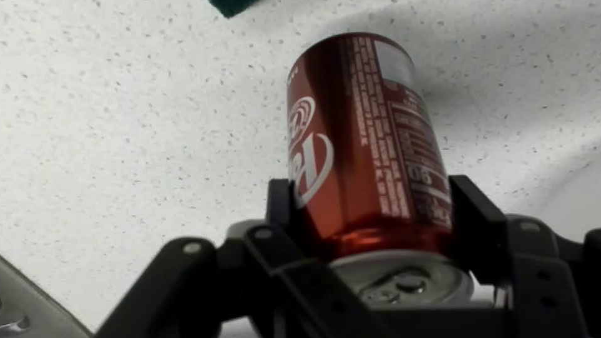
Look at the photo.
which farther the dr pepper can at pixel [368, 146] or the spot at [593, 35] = the spot at [593, 35]
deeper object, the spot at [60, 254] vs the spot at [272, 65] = the spot at [60, 254]
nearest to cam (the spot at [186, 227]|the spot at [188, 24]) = the spot at [188, 24]
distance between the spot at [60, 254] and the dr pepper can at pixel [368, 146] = 31 cm
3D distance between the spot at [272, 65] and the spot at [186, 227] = 16 cm
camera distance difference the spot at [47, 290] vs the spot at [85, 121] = 14 cm
